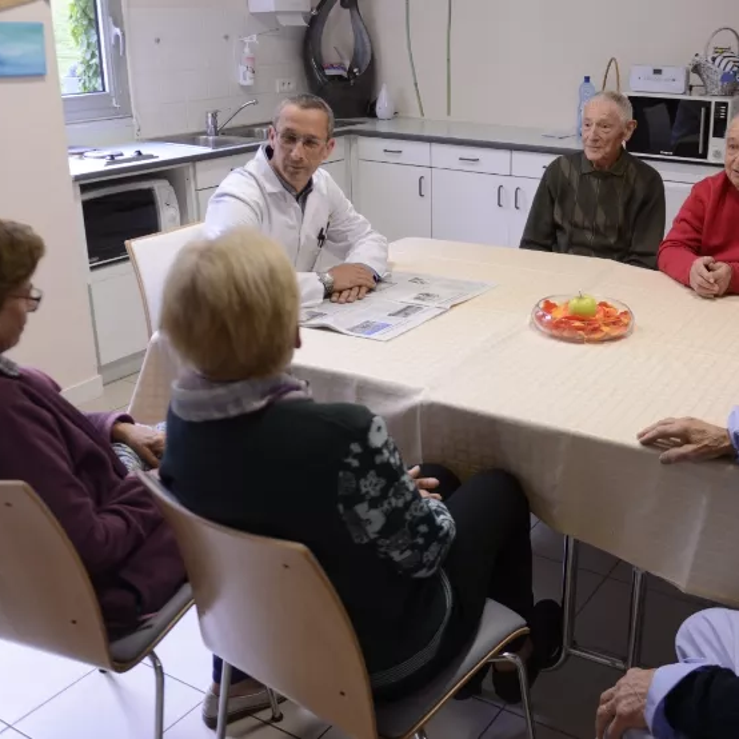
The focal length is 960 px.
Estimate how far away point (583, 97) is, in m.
5.094
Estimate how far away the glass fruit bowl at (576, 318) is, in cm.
228.9
